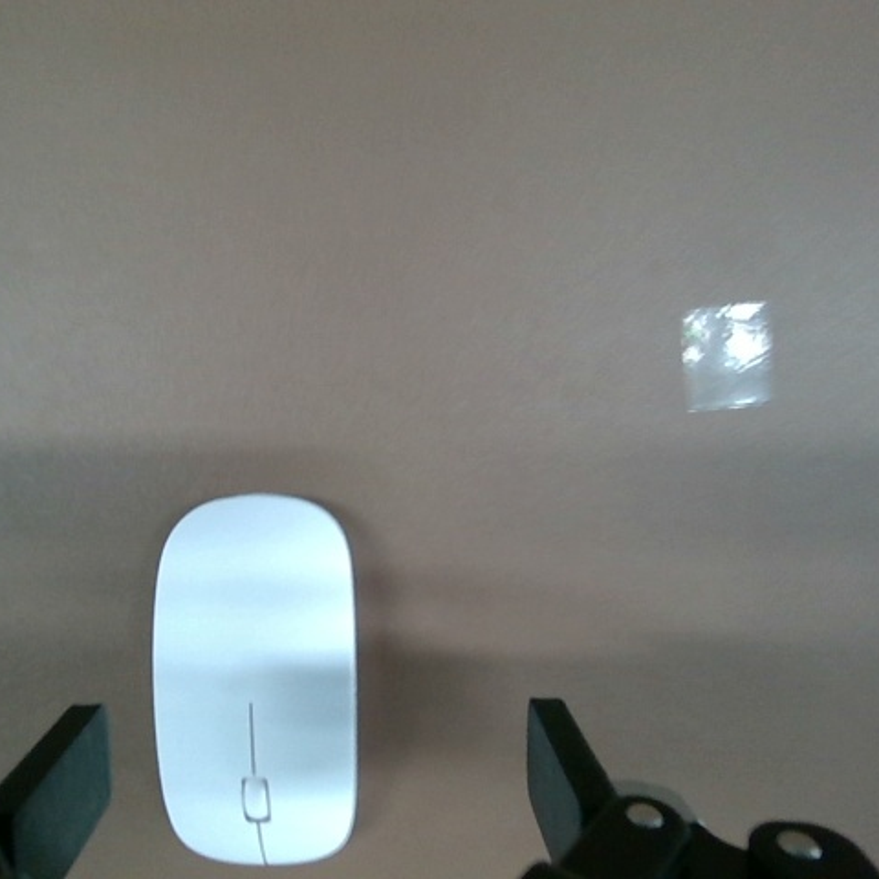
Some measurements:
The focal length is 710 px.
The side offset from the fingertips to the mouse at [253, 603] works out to 0.023 meters to the left.
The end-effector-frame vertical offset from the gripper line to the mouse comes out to 0.013 meters up.
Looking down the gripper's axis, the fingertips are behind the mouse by 0.044 meters.
